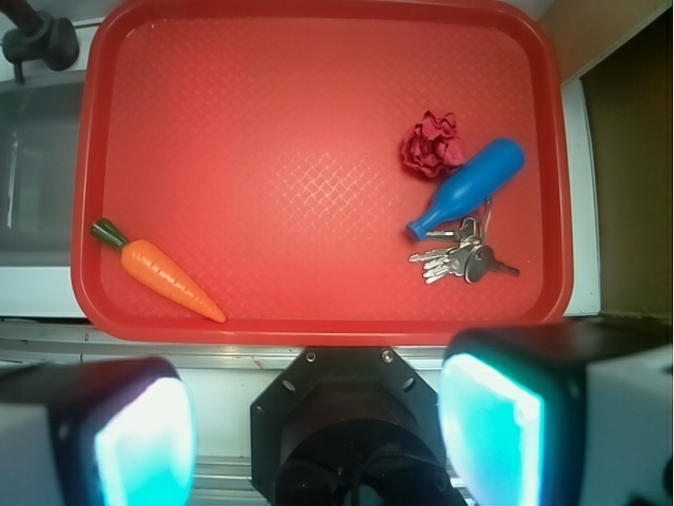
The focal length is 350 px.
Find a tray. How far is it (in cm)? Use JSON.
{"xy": [296, 158], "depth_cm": 29.4}
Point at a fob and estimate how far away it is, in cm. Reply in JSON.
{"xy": [478, 264], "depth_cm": 29.1}
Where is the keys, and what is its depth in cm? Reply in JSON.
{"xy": [457, 259], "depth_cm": 29.1}
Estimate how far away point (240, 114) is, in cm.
29.4
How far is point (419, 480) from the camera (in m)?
0.184
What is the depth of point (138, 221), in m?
0.287
